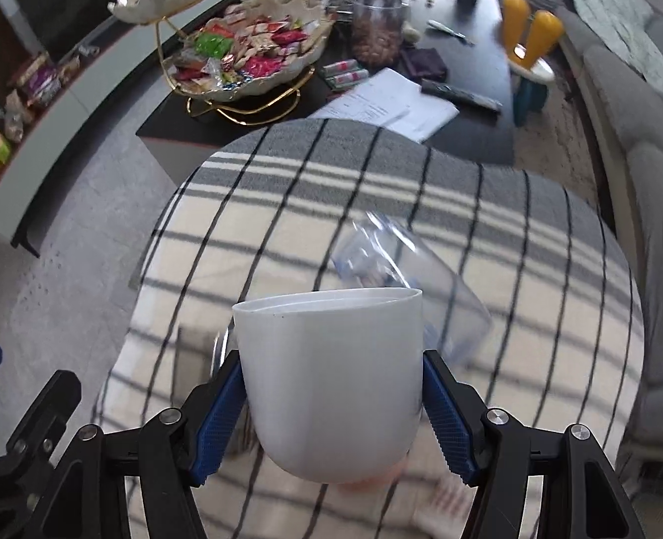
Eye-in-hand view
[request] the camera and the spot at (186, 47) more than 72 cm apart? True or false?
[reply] false
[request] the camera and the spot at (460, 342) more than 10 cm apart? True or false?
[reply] true
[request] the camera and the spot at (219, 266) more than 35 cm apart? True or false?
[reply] false
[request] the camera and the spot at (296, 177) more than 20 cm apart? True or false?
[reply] true
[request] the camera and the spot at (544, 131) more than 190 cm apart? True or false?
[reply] false
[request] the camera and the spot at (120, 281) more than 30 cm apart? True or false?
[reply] true
